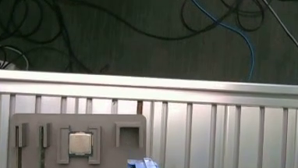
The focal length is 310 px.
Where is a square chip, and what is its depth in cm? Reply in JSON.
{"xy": [80, 144], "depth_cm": 46.1}
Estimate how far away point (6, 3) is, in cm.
128.8
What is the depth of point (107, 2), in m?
1.292
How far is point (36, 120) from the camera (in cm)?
46.8
